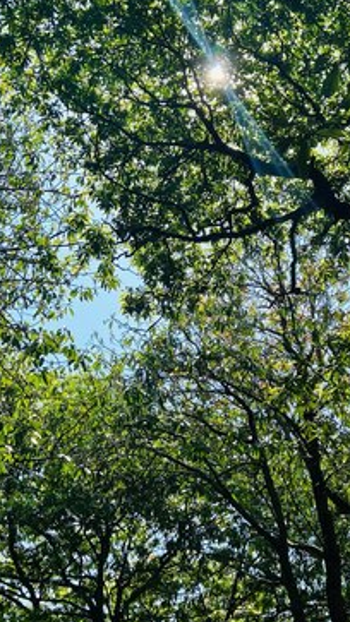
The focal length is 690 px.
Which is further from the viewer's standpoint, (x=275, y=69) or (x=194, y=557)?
(x=194, y=557)

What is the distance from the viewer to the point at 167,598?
38.6ft

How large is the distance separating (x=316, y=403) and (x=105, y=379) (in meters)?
5.38

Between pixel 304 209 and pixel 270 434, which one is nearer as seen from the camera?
pixel 304 209

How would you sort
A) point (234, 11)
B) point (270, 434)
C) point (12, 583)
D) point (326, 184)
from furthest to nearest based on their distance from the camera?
point (12, 583) > point (270, 434) > point (234, 11) > point (326, 184)

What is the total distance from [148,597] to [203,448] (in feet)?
13.1

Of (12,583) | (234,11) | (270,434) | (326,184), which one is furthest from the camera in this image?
(12,583)

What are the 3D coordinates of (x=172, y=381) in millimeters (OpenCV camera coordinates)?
(-36, 1087, 10635)

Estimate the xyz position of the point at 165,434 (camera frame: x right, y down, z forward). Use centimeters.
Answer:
(-15, 195, 1089)

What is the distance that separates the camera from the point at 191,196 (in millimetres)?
8814

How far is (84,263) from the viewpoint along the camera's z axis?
920 centimetres

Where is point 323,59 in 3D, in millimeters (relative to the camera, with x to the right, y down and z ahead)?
(1731, -2933, 8061)

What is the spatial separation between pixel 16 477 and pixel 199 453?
8.53 ft

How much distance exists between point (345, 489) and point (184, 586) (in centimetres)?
401

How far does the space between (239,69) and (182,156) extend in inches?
49.8

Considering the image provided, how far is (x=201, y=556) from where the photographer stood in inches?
425

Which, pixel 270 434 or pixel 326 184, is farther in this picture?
pixel 270 434

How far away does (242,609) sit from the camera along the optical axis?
12.0 metres

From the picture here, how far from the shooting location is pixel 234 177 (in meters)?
9.03

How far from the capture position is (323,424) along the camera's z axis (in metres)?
8.98

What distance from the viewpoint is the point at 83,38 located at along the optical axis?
8118 millimetres

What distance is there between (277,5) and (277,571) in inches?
329

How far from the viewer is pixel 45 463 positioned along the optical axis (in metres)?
9.40
